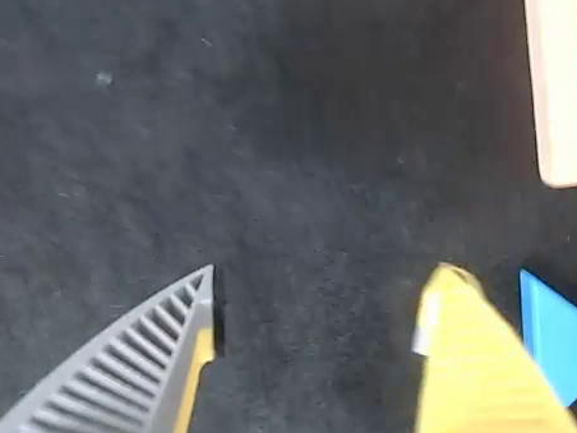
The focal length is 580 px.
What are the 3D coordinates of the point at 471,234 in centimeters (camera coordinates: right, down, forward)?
(5.0, 0.5, 16.3)

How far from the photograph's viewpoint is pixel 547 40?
144 millimetres

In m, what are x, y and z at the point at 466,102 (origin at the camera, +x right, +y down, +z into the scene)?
(0.046, -0.029, 0.152)

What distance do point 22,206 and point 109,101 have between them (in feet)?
0.135

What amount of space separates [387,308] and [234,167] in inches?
2.36

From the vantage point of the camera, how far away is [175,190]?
16.1 centimetres

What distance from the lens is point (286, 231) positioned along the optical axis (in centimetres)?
16.4

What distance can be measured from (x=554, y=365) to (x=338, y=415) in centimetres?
6.3

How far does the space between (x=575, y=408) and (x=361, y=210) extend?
0.289 feet

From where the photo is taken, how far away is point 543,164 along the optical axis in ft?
0.512

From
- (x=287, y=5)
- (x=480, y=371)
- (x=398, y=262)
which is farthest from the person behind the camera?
(x=398, y=262)

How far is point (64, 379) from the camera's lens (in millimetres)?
91

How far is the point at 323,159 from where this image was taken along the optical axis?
15.8 cm

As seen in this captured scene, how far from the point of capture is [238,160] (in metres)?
0.158

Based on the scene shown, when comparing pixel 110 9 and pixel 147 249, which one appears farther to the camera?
pixel 147 249

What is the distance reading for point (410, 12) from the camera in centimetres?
14.6

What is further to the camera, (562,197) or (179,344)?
(562,197)

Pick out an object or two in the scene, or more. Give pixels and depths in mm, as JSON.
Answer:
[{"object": "blue triangle", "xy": [567, 336], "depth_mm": 164}]
